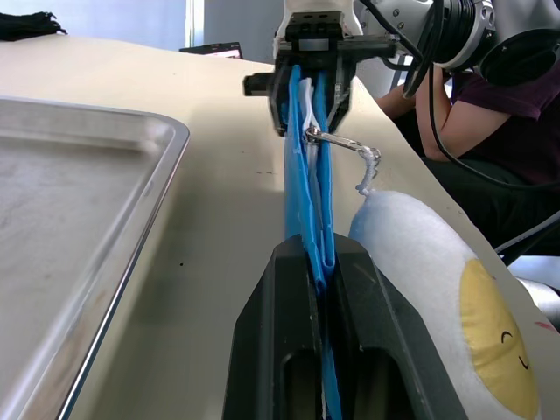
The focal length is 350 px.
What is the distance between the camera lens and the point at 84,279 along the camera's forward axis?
0.533 ft

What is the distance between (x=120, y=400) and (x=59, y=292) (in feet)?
0.213

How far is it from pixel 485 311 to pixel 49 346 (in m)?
0.157

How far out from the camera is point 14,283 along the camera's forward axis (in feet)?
0.526

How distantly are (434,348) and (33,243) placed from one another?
0.669 feet

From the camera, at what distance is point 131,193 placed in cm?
22.4

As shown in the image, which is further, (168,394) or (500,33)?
(500,33)

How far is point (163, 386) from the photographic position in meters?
0.125

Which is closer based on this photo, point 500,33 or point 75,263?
point 75,263

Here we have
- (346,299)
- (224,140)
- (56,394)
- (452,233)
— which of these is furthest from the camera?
(224,140)

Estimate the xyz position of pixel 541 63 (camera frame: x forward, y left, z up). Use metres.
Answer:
(0.290, -0.223, 0.126)

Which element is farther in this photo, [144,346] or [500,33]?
[500,33]

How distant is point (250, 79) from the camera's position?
247 millimetres

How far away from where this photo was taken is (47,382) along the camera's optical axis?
99 mm

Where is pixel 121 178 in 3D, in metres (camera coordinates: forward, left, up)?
(0.241, 0.114, 0.022)

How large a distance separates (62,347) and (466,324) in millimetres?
125

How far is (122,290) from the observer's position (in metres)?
0.131

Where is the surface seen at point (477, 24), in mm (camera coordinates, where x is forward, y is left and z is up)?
(281, -162, 155)

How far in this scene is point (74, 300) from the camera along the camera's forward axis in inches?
5.95

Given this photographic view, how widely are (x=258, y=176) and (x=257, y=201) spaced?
3.7cm

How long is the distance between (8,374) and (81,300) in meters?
0.036

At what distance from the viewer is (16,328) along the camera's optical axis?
0.141 meters

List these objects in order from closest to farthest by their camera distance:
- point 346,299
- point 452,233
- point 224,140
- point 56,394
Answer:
point 346,299
point 56,394
point 452,233
point 224,140
